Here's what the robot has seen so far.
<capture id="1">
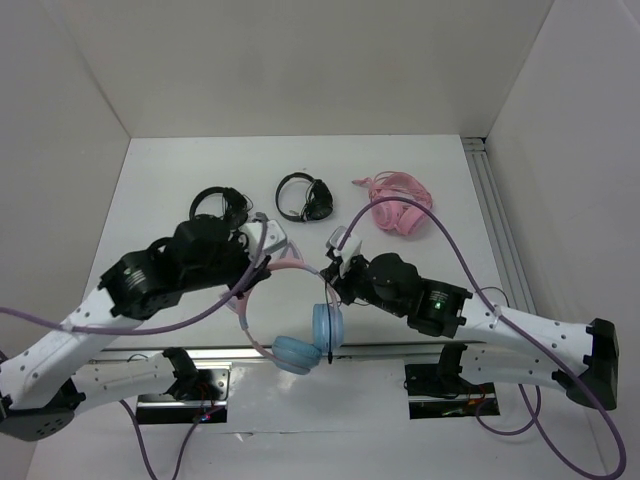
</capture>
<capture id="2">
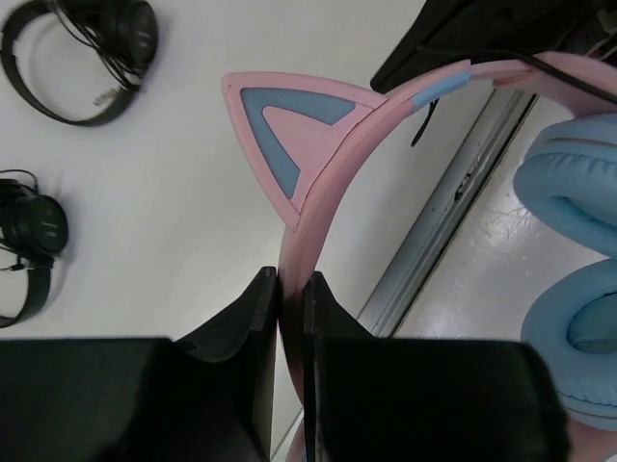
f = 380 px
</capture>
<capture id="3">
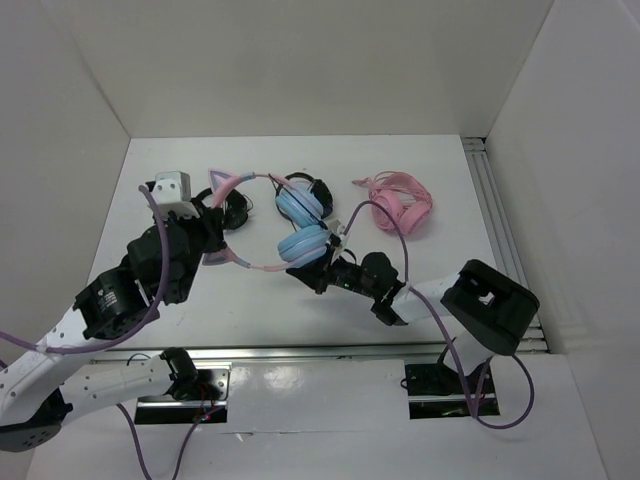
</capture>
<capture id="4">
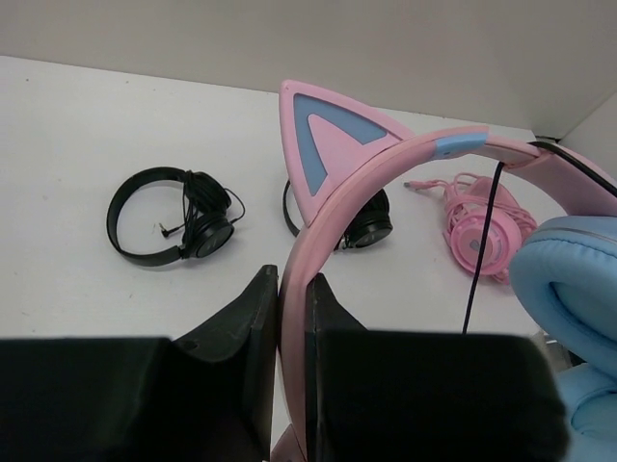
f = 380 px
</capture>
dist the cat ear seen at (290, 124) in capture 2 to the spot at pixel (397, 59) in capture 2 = 3.5 in
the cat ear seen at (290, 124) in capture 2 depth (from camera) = 4.7 in
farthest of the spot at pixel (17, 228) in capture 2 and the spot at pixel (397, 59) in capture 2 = the spot at pixel (17, 228) in capture 2
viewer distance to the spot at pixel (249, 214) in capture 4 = 23.0 in
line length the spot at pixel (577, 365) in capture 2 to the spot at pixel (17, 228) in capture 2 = 18.5 in
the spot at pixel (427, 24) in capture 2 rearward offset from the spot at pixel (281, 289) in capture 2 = 1.2 in
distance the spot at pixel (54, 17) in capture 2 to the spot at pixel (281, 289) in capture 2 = 20.6 in
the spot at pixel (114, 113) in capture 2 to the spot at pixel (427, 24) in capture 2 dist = 15.3 in
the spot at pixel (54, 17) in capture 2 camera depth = 17.8 in
